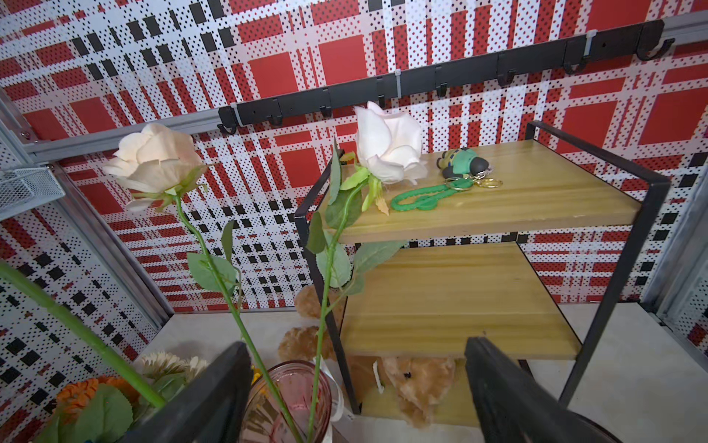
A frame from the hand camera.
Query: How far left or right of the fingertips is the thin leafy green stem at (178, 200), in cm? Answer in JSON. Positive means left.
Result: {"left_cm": 18.5}
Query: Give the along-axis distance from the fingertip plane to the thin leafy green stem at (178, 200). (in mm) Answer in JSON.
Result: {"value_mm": 170}
